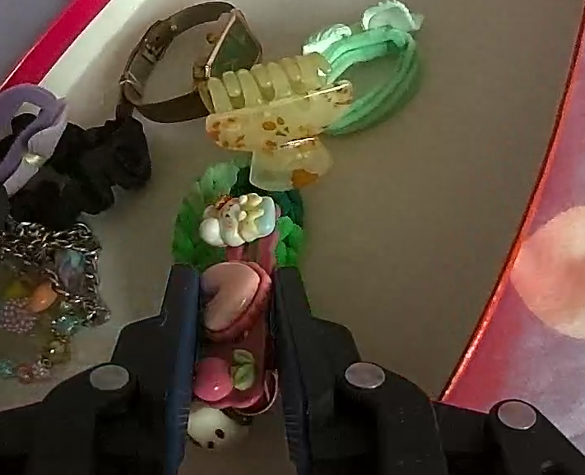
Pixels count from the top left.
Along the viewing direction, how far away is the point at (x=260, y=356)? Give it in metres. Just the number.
0.117
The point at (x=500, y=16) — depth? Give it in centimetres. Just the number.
15.8
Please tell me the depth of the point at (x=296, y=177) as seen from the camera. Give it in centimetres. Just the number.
15.0
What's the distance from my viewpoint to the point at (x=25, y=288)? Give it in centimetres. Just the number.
15.8
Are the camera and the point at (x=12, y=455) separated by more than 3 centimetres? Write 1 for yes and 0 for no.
1
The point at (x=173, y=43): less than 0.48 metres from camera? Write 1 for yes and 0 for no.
1
